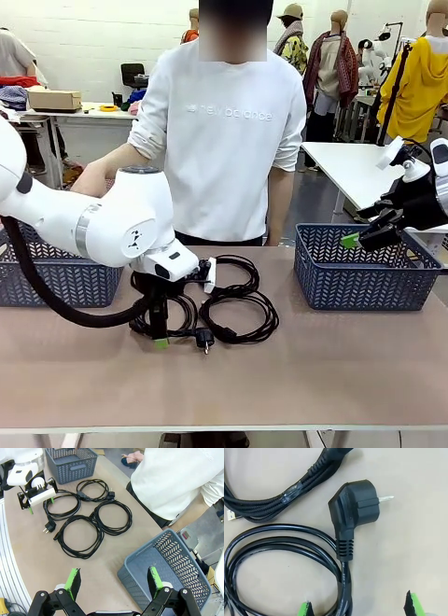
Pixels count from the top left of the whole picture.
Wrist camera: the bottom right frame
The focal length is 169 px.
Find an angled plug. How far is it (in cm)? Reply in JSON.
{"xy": [354, 502], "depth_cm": 12.5}
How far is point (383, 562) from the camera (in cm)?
17.1
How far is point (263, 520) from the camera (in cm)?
16.5
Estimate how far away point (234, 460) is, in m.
0.157
